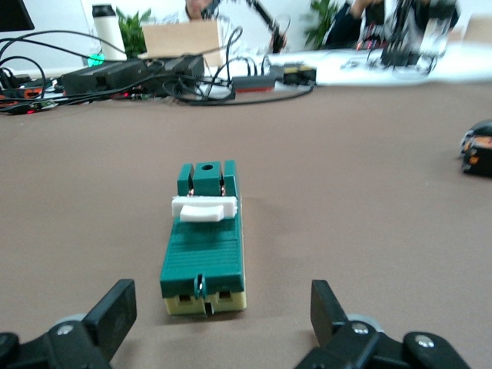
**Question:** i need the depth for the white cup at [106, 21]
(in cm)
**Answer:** About 91.3 centimeters.

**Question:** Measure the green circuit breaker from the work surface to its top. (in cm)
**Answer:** About 4.9 centimeters.

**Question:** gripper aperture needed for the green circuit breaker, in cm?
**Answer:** About 4.4 centimeters.

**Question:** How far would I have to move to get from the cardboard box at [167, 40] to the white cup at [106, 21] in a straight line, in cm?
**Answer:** About 18.8 centimeters.

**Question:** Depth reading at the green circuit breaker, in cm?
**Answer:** About 15.6 centimeters.

